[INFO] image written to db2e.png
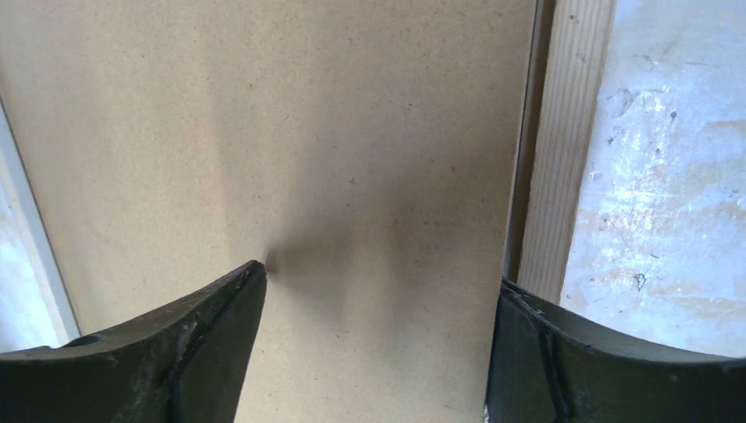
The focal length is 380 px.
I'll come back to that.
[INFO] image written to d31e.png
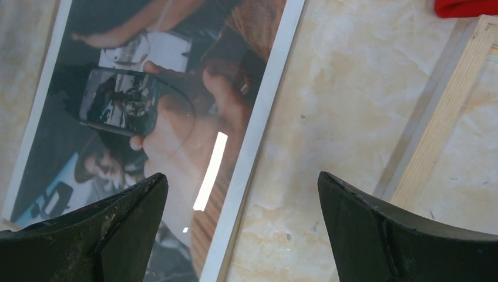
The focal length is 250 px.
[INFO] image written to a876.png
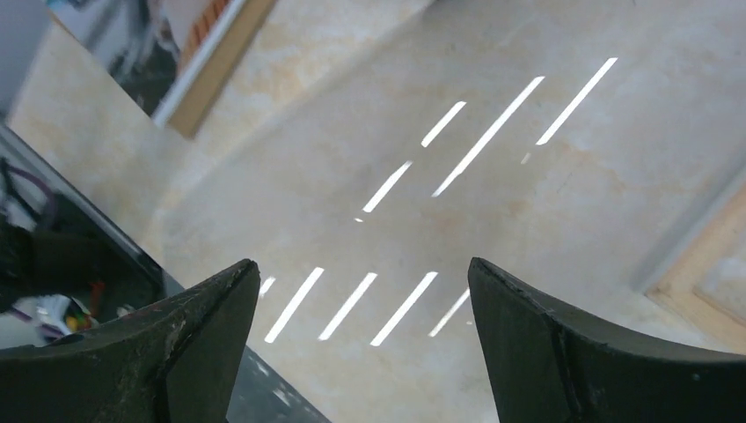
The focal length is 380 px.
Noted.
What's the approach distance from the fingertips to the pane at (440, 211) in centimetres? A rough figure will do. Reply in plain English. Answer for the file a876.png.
Around 10 centimetres to go.

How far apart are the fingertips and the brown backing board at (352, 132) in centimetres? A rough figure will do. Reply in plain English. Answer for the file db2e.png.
Distance is 5 centimetres.

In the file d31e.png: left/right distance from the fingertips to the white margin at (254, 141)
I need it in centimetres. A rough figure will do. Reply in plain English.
Best guess: 1 centimetre right.

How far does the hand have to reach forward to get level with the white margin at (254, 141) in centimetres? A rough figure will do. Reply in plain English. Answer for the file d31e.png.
That'd be 7 centimetres.

